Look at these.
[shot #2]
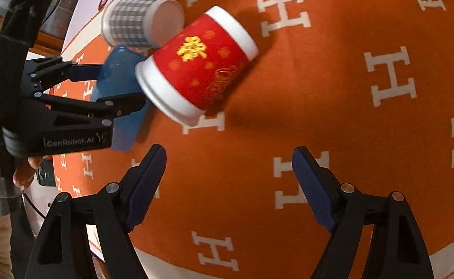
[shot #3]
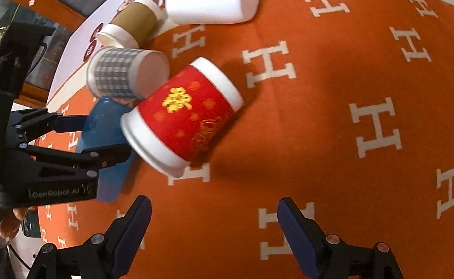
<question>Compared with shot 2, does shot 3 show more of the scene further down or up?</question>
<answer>up</answer>
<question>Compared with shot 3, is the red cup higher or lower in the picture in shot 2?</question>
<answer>higher</answer>
